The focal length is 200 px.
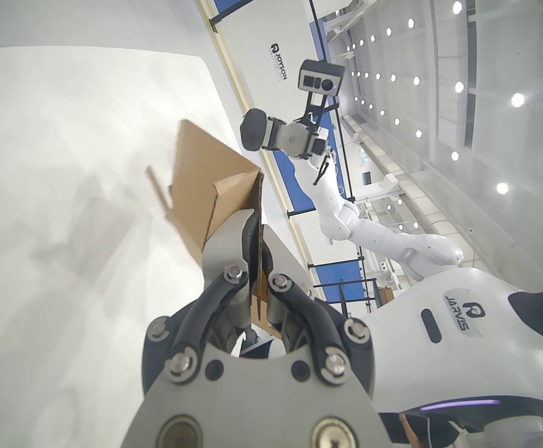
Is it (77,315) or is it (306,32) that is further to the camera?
(306,32)

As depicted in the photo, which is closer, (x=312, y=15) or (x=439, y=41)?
(x=312, y=15)

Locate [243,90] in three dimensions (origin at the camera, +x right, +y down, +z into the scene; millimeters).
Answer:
(-215, -1834, 2655)

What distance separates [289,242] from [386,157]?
4.652 m

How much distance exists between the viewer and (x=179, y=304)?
32.1cm

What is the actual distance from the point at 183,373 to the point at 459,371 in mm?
483

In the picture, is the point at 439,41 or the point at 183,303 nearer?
the point at 183,303

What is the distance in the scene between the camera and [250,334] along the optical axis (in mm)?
983

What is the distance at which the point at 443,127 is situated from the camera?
3941 mm

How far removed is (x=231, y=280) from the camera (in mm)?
85

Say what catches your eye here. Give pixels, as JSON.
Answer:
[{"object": "cardboard", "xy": [203, 191]}]

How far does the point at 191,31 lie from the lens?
1807mm

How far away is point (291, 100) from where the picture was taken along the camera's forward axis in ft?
8.445

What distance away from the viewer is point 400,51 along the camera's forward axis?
4274mm

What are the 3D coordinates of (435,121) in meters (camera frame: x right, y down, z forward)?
(3.752, -2.261, 4.068)

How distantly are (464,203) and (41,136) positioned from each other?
574.1cm

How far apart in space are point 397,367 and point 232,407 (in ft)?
1.661

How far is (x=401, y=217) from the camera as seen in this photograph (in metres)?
5.513
